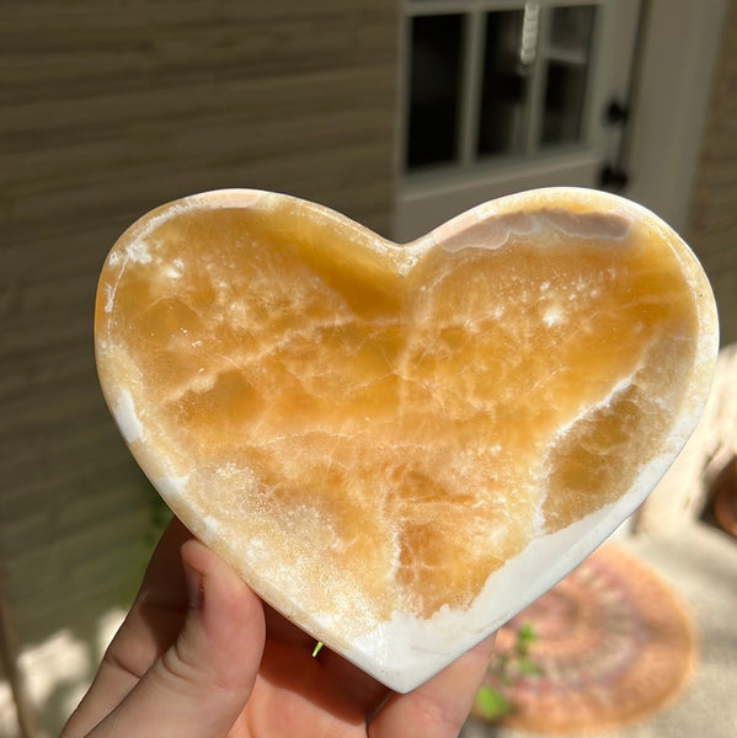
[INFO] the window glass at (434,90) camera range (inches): 127.5
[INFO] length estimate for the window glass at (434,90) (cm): 39.0
